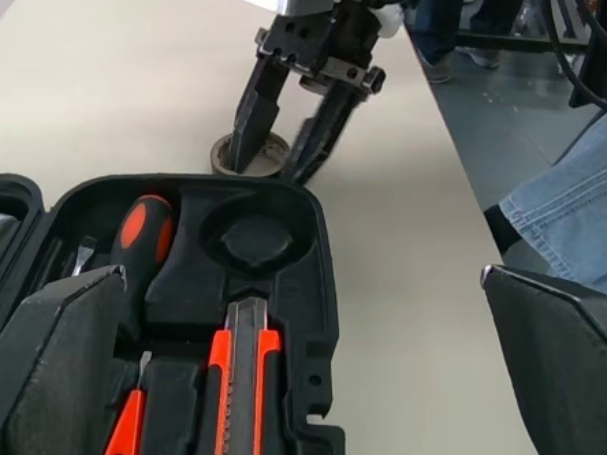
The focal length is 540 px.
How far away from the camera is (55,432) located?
0.214ft

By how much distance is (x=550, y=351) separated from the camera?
83 millimetres

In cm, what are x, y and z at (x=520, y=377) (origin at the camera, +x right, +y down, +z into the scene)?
(3.6, 2.5, 9.1)

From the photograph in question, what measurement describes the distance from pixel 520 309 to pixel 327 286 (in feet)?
0.451

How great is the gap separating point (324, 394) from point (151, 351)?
7.8 centimetres

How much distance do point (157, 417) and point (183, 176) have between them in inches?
5.37

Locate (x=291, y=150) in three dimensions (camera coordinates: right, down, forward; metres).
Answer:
(-0.007, -0.042, 0.303)

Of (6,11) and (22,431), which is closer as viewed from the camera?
(22,431)

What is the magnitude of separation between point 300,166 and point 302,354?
0.415 ft

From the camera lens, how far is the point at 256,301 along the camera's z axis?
0.778 feet

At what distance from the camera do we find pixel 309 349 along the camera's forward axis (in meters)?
0.206

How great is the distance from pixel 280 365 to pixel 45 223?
5.38 inches

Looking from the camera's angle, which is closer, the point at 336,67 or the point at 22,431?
the point at 22,431

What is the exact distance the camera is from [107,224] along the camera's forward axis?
27.7cm

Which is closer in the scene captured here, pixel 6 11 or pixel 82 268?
pixel 82 268

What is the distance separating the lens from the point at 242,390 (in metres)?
0.204

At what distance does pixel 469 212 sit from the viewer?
0.308m

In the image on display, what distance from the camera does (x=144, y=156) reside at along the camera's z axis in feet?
1.135

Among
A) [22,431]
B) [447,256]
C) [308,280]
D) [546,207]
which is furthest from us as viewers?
[546,207]

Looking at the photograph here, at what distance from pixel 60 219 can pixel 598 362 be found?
0.823 ft

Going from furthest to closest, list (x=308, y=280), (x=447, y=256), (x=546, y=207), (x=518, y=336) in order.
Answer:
(x=546, y=207) → (x=447, y=256) → (x=308, y=280) → (x=518, y=336)

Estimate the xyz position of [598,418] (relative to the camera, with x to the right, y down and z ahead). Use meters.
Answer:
(0.038, 0.025, 0.071)

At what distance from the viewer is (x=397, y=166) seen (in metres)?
0.338
